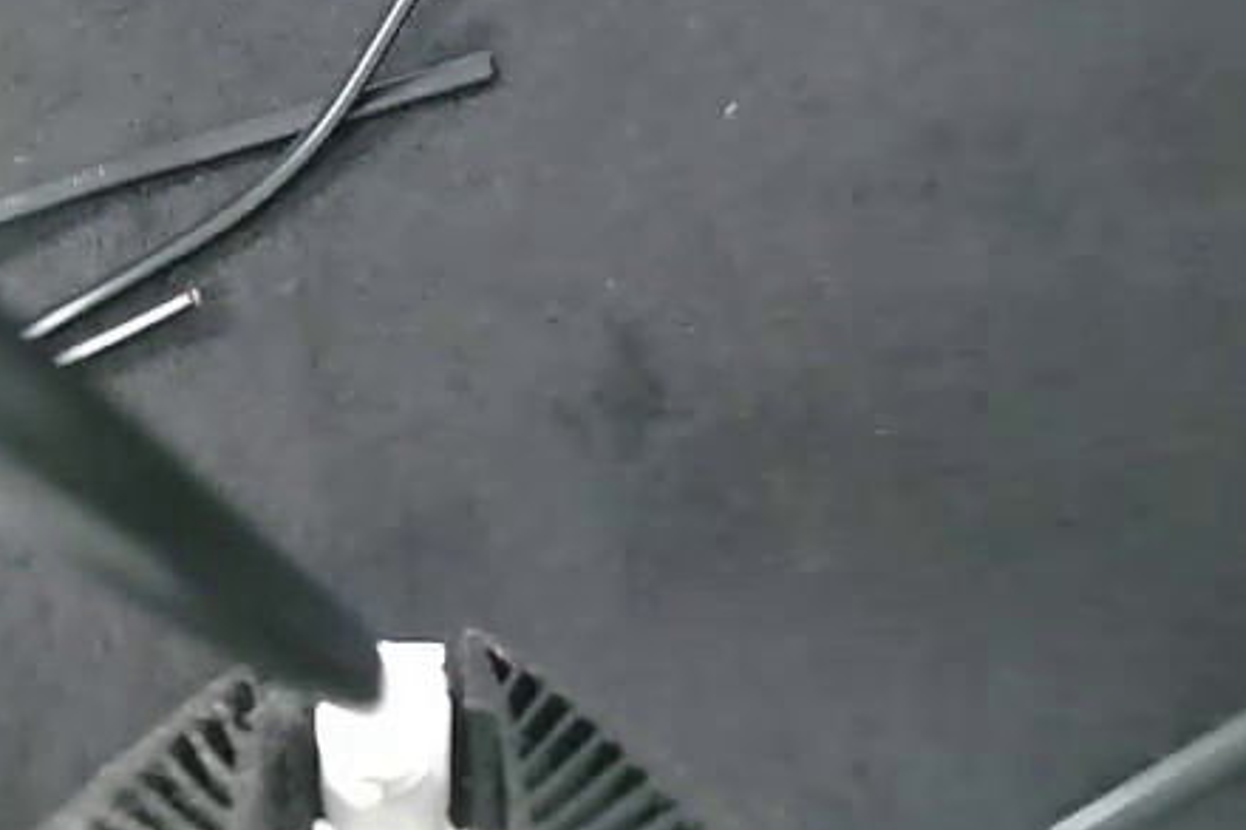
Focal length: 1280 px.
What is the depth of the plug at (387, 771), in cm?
12.1
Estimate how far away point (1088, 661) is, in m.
0.186
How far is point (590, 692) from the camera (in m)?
0.195
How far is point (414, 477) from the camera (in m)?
0.203
